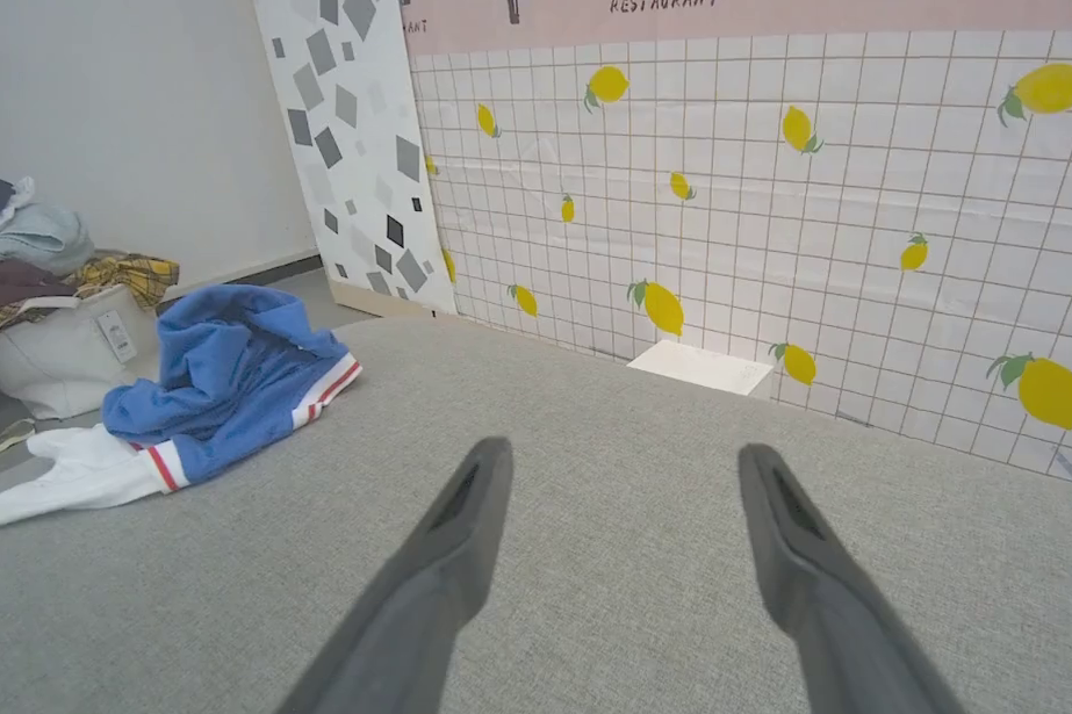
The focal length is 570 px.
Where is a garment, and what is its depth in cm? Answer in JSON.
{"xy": [256, 369], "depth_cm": 42.5}
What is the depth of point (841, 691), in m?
0.066
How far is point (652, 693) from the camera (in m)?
0.236
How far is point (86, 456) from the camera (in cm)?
39.9
